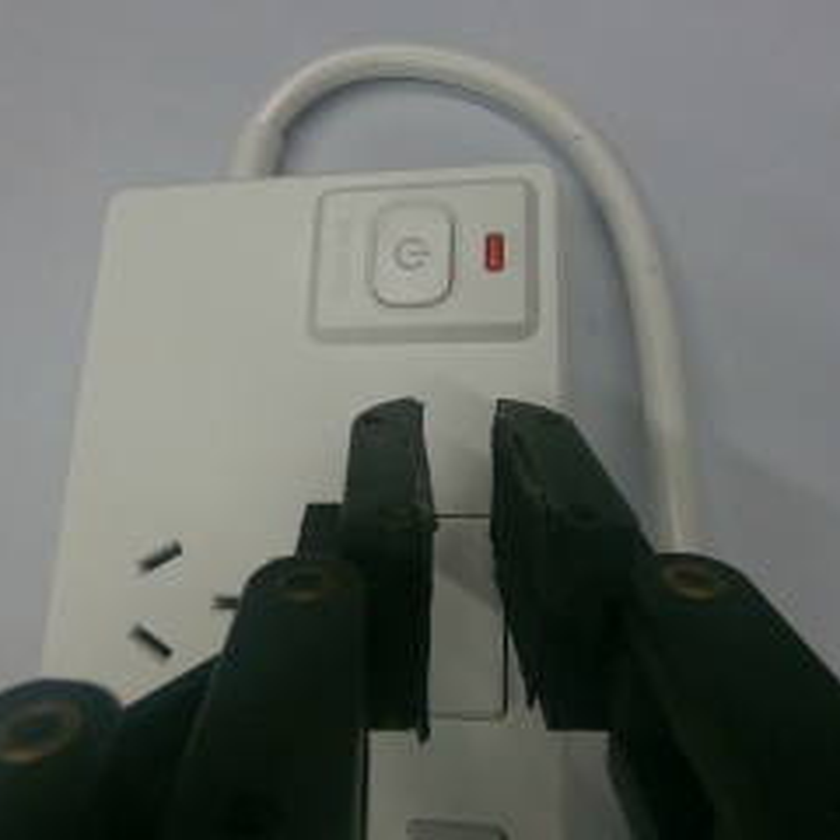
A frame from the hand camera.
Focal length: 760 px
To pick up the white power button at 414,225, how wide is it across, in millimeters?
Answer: Just about 13 millimeters.
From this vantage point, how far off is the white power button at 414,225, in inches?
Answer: About 5.2 inches.
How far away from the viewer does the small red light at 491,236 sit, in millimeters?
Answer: It's about 128 millimeters away.
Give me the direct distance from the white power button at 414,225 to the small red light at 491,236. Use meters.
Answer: roughly 0.013 meters
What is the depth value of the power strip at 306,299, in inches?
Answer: 5.2 inches or so.
